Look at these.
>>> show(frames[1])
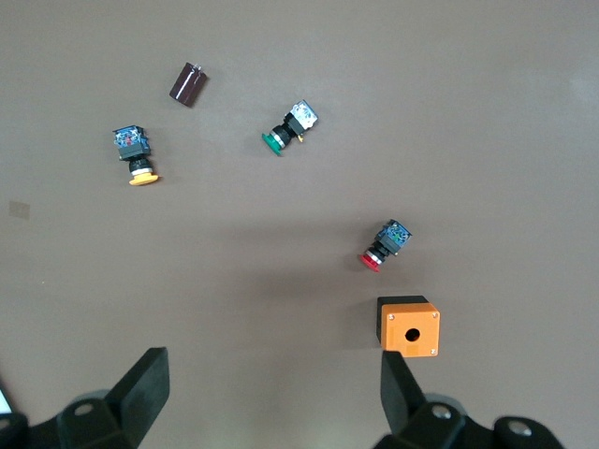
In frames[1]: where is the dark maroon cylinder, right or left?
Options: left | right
left
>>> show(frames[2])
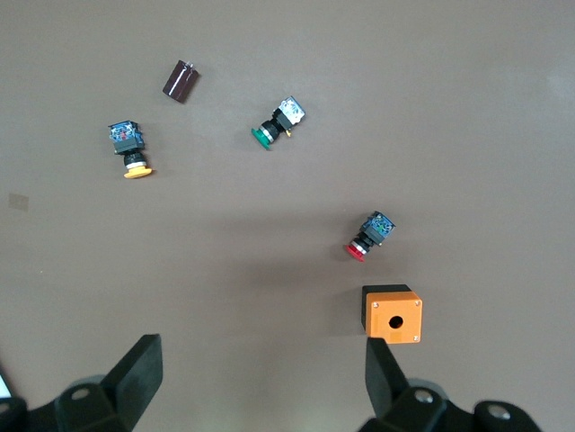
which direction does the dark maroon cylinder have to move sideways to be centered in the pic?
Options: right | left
right
